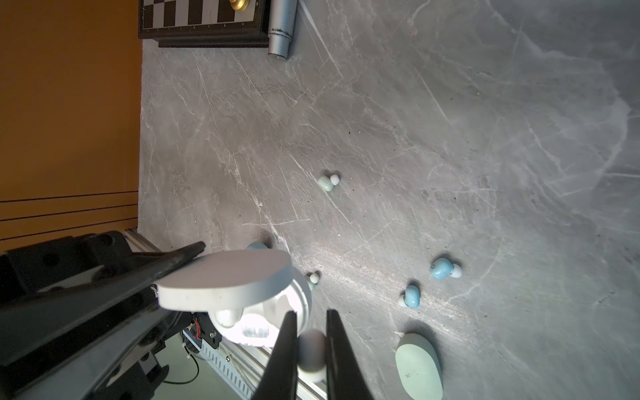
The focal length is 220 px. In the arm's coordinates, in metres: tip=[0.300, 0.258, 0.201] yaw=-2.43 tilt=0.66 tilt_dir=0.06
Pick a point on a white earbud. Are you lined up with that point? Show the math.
White earbud: pixel (311, 349)
Going straight down, the gripper lands at: (396, 228)
Gap right in the image ≈ 0.007 m, ignoring height (the point only appears left of the landing spot because of the viewpoint)
Gap up in the image ≈ -0.002 m
Image right, in the arm's axes = (cos(yaw), sin(yaw)) = (cos(-2.43), sin(-2.43)) = (-0.757, -0.653)
Image up, in the arm's axes = (-sin(yaw), cos(yaw)) = (0.653, -0.757)
Move = gap right × image right + gap up × image up = 0.007 × (-0.757, -0.653) + (-0.002) × (0.653, -0.757) = (-0.007, -0.003) m
New position = tip + move = (0.300, 0.258) + (-0.007, -0.003) = (0.293, 0.255) m
Distance to move = √((-0.007)² + (-0.003)²) = 0.008 m
Lined up (within 0.02 m)? 0.008 < 0.02, so yes
